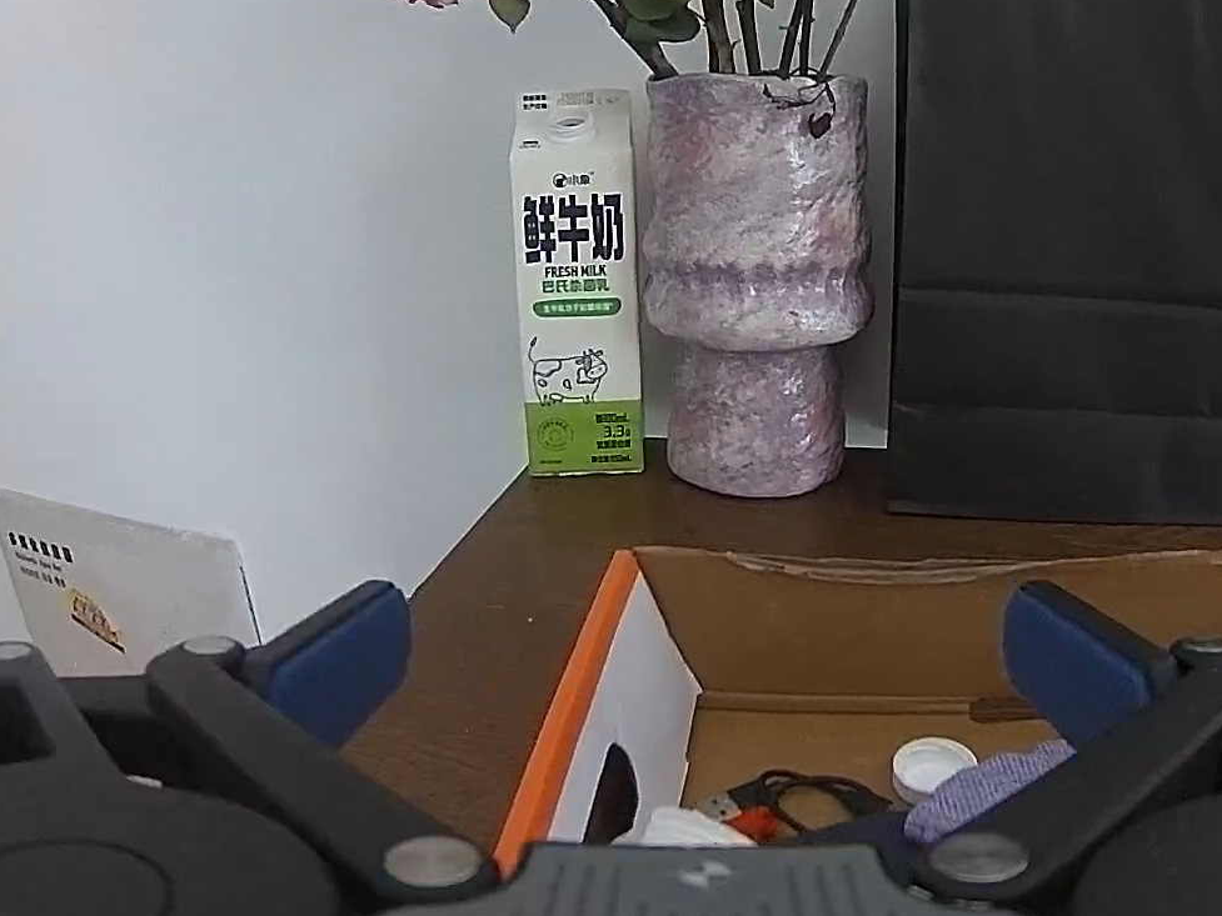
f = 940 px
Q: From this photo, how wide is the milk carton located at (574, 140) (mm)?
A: 71 mm
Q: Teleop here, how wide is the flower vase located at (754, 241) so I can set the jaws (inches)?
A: I'd put it at 5.0 in.
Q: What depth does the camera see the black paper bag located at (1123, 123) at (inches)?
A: It's about 18.0 in away.
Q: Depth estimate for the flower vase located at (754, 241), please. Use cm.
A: Depth: 49.1 cm.
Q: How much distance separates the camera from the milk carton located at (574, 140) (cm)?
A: Its depth is about 53.4 cm.
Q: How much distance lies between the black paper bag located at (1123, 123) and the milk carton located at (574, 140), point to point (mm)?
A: Estimated: 311 mm.
